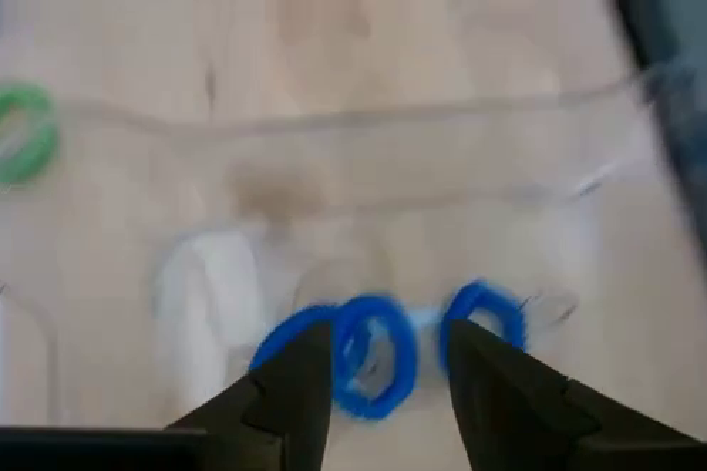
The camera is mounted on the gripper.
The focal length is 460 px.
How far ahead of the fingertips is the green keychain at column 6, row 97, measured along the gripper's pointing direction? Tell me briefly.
The green keychain at column 6, row 97: 0.156 metres.
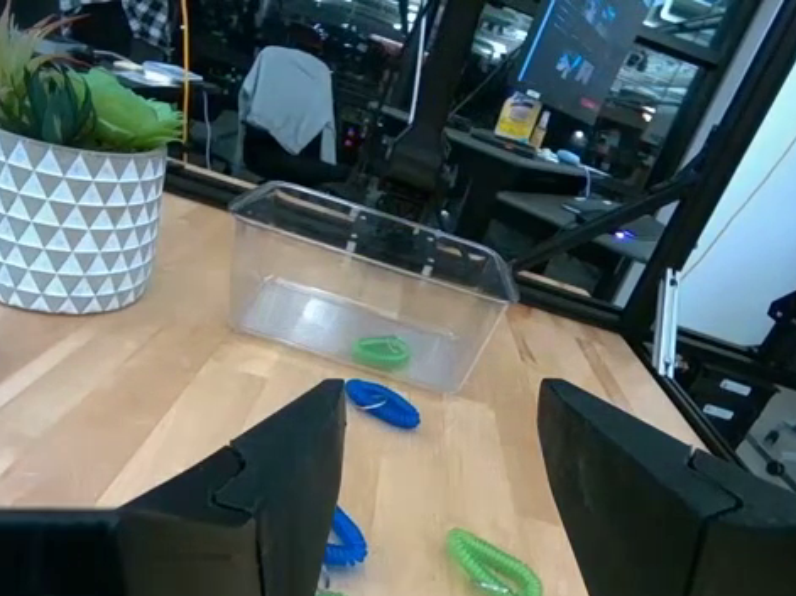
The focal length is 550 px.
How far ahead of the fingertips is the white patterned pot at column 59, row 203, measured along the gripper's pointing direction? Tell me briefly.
The white patterned pot at column 59, row 203: 0.271 metres.
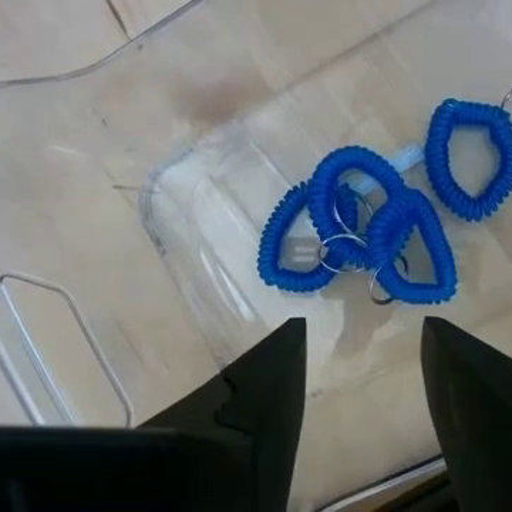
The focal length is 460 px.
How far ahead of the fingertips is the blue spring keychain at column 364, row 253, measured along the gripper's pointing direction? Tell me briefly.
The blue spring keychain at column 364, row 253: 0.102 metres.
